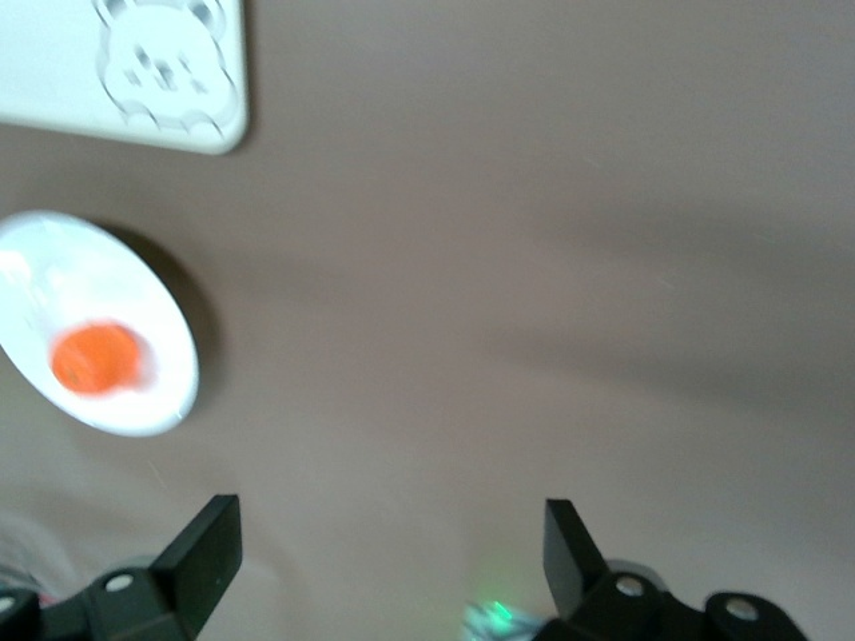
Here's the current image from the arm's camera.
Q: Is the orange further left than the gripper is? Answer yes or no.
A: Yes
Q: What's the forward offset of the orange from the fingertips along the tool axis? Tell me briefly.
A: About 310 millimetres, forward only.
